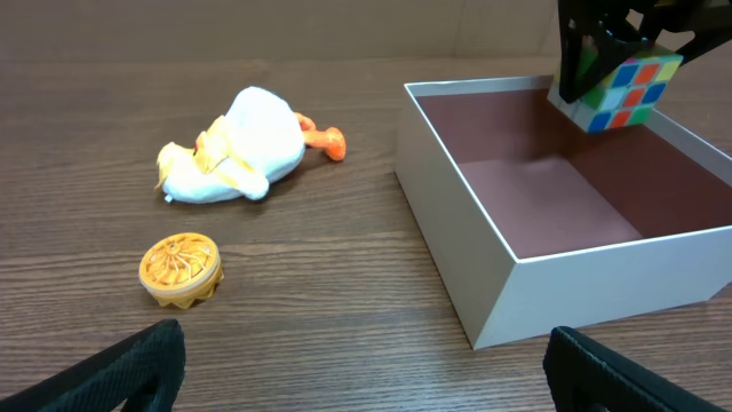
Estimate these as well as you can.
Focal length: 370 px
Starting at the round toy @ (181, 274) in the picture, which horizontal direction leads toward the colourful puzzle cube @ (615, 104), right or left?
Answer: right
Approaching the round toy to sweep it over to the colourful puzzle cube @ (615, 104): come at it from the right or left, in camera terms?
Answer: left
